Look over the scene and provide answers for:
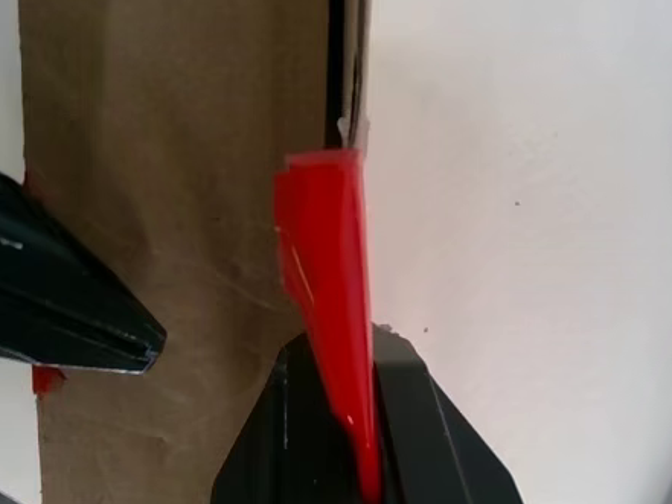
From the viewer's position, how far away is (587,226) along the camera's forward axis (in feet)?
0.640

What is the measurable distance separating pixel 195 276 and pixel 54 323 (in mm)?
24

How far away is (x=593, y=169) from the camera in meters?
0.195

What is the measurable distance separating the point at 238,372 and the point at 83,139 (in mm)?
46

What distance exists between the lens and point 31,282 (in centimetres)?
9.3

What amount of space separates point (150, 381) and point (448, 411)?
0.056 meters

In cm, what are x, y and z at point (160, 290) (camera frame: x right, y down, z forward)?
(-3.0, 0.6, 10.1)

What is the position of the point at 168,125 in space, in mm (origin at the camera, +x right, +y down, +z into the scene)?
(-27, -21, 99)

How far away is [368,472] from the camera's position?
61 millimetres

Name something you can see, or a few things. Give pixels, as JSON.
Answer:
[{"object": "red tape", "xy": [329, 283]}]

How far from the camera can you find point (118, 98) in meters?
0.098

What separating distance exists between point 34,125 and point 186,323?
41 mm

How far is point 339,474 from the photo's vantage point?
0.059 meters

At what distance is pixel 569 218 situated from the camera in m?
0.195

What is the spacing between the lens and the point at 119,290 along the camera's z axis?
102 millimetres
